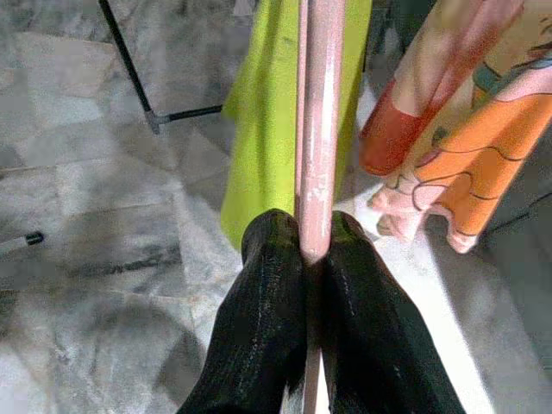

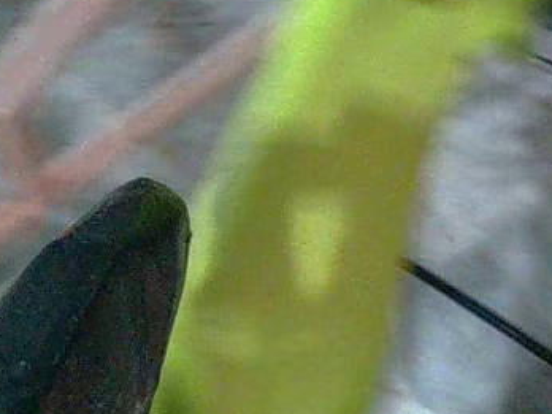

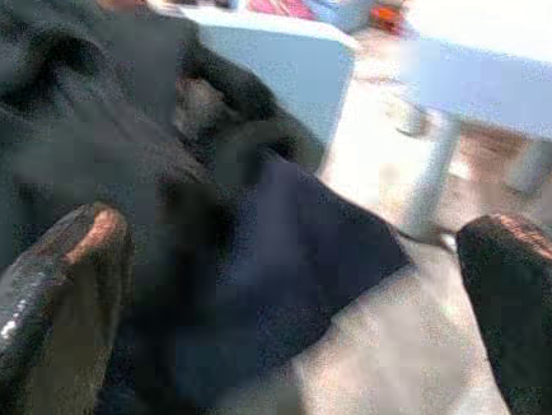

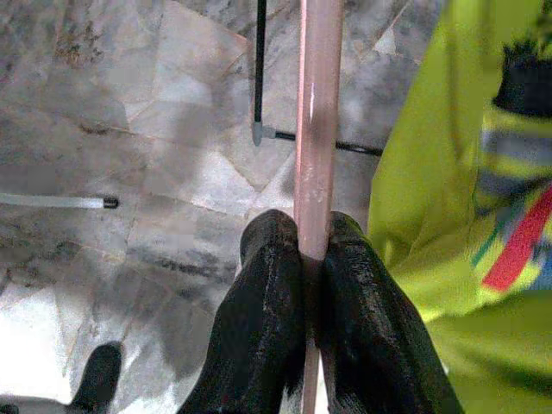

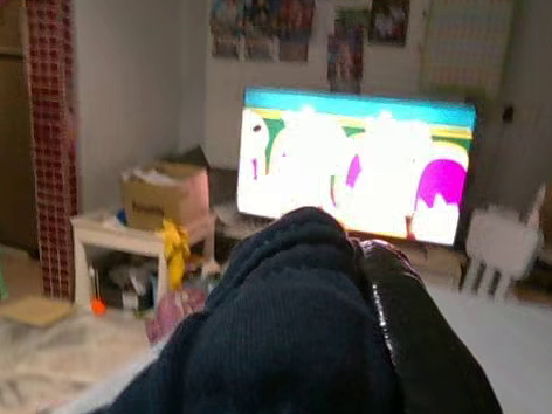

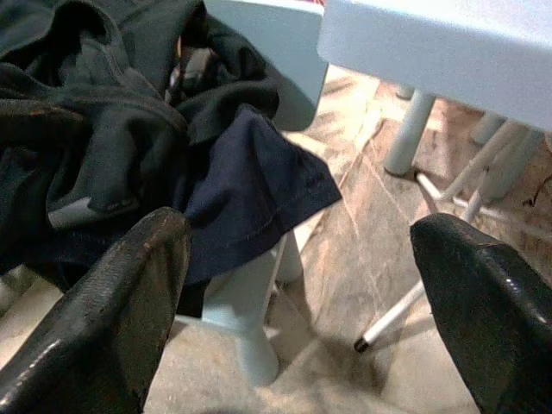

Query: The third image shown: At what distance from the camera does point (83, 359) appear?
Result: About 7.7cm from the camera.
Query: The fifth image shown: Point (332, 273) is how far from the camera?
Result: Estimated at 7.6cm.
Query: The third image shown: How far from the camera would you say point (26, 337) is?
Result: Looks like 6.1cm.
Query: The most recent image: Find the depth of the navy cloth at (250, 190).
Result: Somewhere near 24.9cm.
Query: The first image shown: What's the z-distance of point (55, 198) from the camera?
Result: 84.6cm from the camera.
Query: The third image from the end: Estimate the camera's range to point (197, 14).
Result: Its depth is about 100.0cm.
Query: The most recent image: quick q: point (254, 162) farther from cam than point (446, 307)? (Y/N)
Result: Y
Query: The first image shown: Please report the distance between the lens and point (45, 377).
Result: The depth is 70.5cm.
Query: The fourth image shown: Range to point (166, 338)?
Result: Roughly 69.8cm from the viewpoint.
